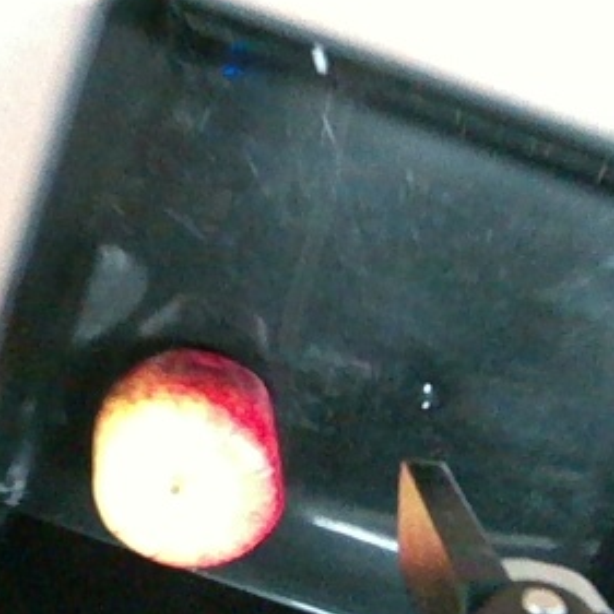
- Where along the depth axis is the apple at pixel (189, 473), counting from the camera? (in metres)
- The apple at pixel (189, 473) appears at a camera distance of 0.28m.
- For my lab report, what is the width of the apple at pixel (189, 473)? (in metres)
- The real width of the apple at pixel (189, 473) is roughly 0.06m.
